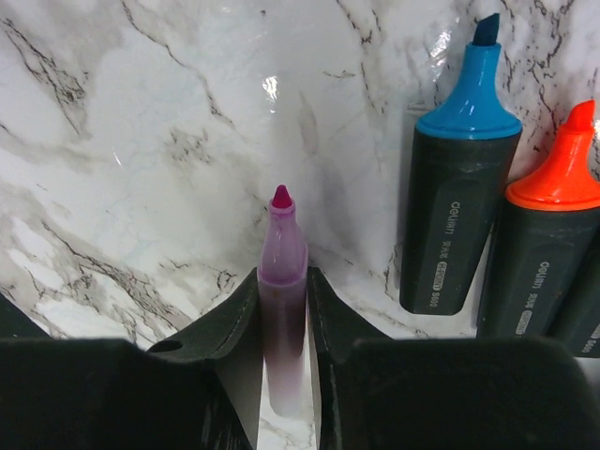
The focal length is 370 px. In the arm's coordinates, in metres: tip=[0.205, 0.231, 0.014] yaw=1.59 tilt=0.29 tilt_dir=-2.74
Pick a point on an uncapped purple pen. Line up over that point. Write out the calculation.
Uncapped purple pen: pixel (283, 253)
Going straight down, the gripper lands at: (287, 275)
Error right in the picture ≈ 0.002 m
Error up in the picture ≈ 0.026 m
Picture right, in the arm's axes = (cos(yaw), sin(yaw)) = (cos(1.59), sin(1.59)) = (-0.019, 1.000)
Picture up, in the arm's axes = (-sin(yaw), cos(yaw)) = (-1.000, -0.019)
Move = error right × picture right + error up × picture up = 0.002 × (-0.019, 1.000) + 0.026 × (-1.000, -0.019) = (-0.026, 0.002) m
New position = tip + move = (0.205, 0.231) + (-0.026, 0.002) = (0.179, 0.233) m
Length of the move = √((-0.026)² + 0.002²) = 0.026 m
Lined up to begin with (within 0.02 m)? 0.026 ≥ 0.02, so no
